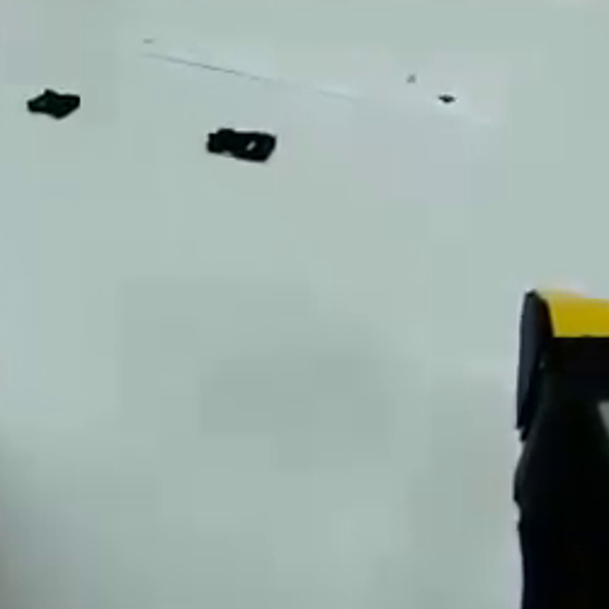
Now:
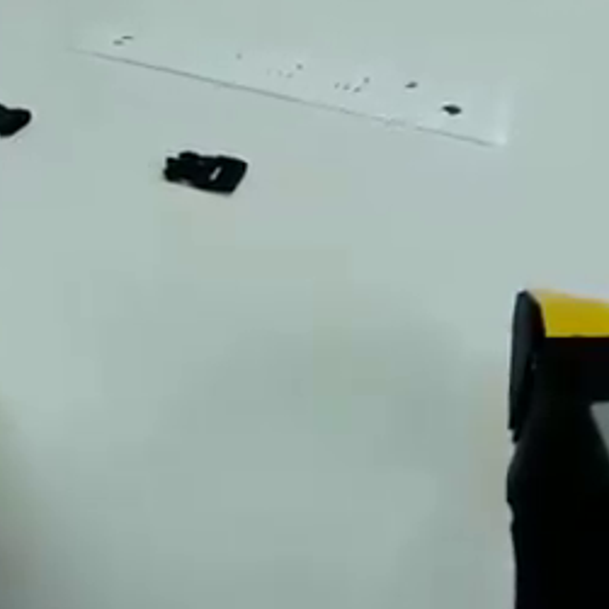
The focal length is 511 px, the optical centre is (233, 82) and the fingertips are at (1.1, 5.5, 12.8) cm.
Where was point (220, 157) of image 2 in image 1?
[254, 133]
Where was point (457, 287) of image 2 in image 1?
[466, 277]
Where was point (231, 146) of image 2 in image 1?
[263, 128]
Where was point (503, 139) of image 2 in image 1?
[502, 132]
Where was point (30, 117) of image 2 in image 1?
[79, 102]
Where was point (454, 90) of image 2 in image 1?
[456, 87]
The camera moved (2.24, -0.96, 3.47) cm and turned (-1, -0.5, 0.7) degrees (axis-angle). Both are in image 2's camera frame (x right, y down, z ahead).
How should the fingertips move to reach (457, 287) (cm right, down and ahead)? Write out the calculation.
Same point in image 1: (466, 277)
Lens distortion: too large to triangulate
Depth ≈ 14.3 cm
Right of the camera ≈ 7.2 cm
Down from the camera ≈ 6.6 cm
From the fingertips = (right, down, depth) - fingertips = (7.2, 6.6, 14.3) - (1.1, 5.5, 12.8) = (6.1, 1.1, 1.5) cm
Is that point where the fingertips would close? no
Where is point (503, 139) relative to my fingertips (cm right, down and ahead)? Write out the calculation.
Same point in image 1: (502, 132)
Lens distortion: too large to triangulate
Depth ≈ 22.1 cm
Right of the camera ≈ 13.0 cm
Down from the camera ≈ 2.8 cm
From the fingertips = (right, down, depth) - fingertips = (13.0, 2.8, 22.1) - (1.1, 5.5, 12.8) = (11.9, -2.7, 9.3) cm
Is that point where the fingertips would close? no
